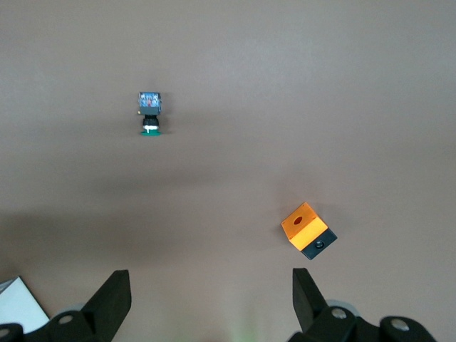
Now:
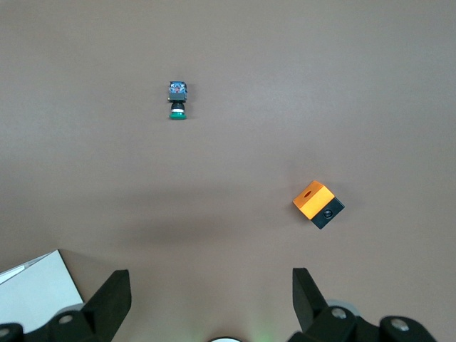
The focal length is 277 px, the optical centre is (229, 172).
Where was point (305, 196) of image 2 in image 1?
[295, 222]
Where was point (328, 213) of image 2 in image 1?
[319, 244]
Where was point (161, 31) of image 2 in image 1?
[125, 25]
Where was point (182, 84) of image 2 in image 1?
[155, 95]
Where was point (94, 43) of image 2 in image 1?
[38, 37]
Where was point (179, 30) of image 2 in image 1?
[148, 25]
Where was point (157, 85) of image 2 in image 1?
[124, 94]
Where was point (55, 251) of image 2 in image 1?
[18, 278]
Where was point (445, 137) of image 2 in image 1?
[447, 157]
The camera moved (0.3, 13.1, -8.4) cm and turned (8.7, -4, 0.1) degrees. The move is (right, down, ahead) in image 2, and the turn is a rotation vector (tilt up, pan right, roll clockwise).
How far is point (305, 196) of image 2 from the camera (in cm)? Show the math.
Match in image 1: (295, 222)
Lens distortion: small
Without the rotation = (295, 222) rotated by (-8.7, 4, -0.1) degrees = (319, 268)
Disparity in y = 268 − 196 = 72 px
Pixels from centre = 268 − 172 = 96 px
Depth = (focal length × move down − pixels from centre × move ahead) / disparity = (277 × 13.1 − 96 × (-8.4)) / 72 = (3628.7 − (-806.4)) / 72 = 4435.1 / 72 = 61.6 cm
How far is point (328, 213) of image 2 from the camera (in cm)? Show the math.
Match in image 1: (319, 244)
Lens distortion: small
Without the rotation = (319, 244) rotated by (-8.7, 4, -0.1) degrees = (347, 294)
Disparity in y = 294 − 213 = 81 px
Pixels from centre = 294 − 172 = 122 px
Depth = (focal length × move down − pixels from centre × move ahead) / disparity = (277 × 13.1 − 122 × (-8.4)) / 81 = (3628.7 − (-1024.8)) / 81 = 4653.5 / 81 = 57.5 cm
